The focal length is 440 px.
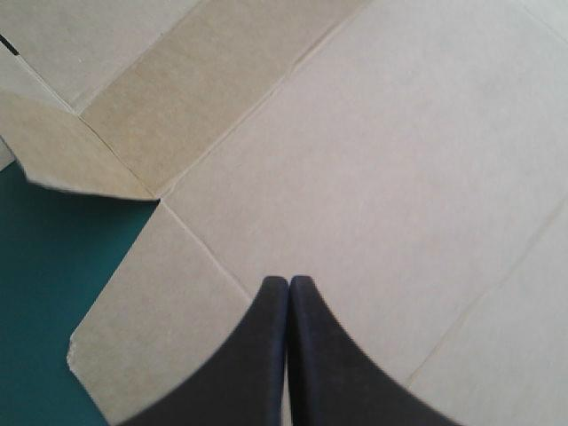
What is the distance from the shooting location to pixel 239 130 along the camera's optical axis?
1.038ft

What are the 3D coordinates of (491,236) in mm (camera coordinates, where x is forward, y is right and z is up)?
(290, 137, -29)

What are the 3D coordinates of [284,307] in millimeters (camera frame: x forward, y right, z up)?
(99, 0, -26)

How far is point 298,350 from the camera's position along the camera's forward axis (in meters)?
0.087

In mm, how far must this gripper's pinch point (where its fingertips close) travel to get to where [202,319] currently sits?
159

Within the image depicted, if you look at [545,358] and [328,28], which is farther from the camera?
[328,28]

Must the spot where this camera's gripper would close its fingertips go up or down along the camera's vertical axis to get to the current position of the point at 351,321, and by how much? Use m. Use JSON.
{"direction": "down", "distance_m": 0.046}

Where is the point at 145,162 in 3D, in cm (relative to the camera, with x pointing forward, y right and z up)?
(30.7, -9.6, 2.1)

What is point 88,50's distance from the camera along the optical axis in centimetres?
34.1

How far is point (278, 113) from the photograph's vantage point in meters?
0.322

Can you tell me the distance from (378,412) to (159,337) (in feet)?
0.741

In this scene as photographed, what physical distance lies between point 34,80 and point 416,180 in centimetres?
28.9

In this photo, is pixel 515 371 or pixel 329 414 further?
pixel 515 371

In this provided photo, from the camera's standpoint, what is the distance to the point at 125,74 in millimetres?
333

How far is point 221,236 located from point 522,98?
24.6cm

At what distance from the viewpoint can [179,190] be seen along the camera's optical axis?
299mm

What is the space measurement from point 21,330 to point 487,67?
37.0cm

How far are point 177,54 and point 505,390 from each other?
31.8 cm

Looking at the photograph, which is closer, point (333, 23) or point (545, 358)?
point (545, 358)

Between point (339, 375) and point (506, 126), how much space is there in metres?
0.303

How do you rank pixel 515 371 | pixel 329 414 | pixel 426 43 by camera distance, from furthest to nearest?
pixel 426 43 → pixel 515 371 → pixel 329 414

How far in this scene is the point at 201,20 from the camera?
0.356m

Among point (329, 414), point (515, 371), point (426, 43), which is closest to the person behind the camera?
point (329, 414)

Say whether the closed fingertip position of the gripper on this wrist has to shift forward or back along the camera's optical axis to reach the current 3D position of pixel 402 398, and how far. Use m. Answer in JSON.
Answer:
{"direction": "back", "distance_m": 0.056}

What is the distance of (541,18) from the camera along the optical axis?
0.364 m

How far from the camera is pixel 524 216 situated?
29.6cm

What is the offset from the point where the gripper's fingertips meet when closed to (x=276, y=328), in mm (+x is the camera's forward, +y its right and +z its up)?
(-33, -3, 4)
